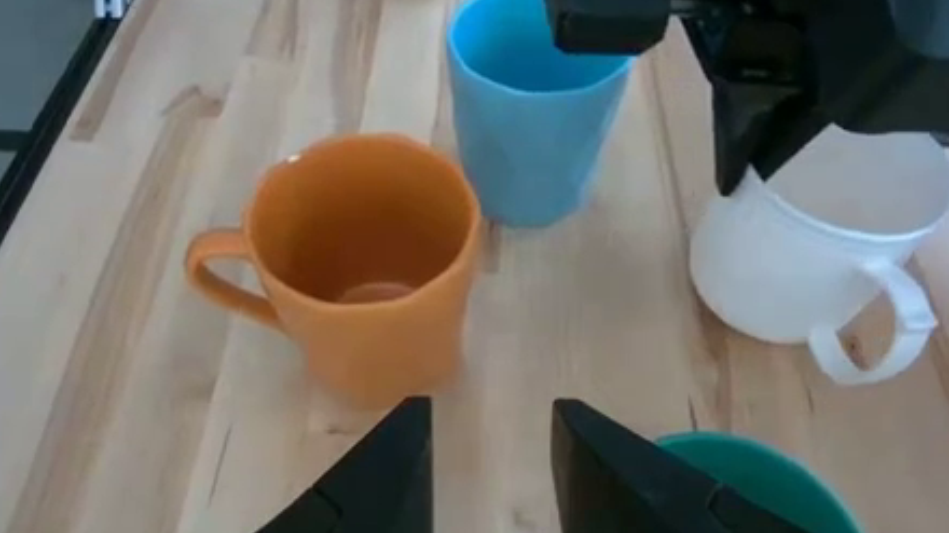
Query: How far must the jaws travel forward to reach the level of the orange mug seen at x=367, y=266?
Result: 22 centimeters
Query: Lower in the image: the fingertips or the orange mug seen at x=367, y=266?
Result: The fingertips
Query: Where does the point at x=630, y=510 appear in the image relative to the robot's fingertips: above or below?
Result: Below
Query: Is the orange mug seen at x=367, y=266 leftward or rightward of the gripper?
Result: Left
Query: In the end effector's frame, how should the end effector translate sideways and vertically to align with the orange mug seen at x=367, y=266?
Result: 5 centimeters left, 4 centimeters down
